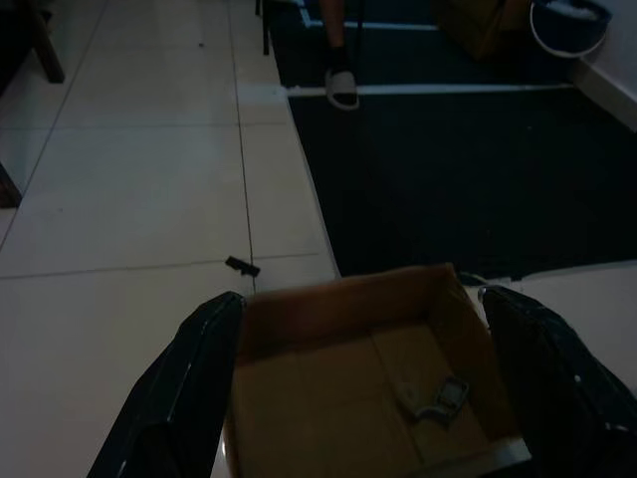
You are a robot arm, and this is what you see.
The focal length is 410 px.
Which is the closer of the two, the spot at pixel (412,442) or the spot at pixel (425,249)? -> The nearer one is the spot at pixel (412,442).
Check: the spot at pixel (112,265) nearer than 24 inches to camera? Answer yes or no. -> No
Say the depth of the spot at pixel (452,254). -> Approximately 39.6 inches.
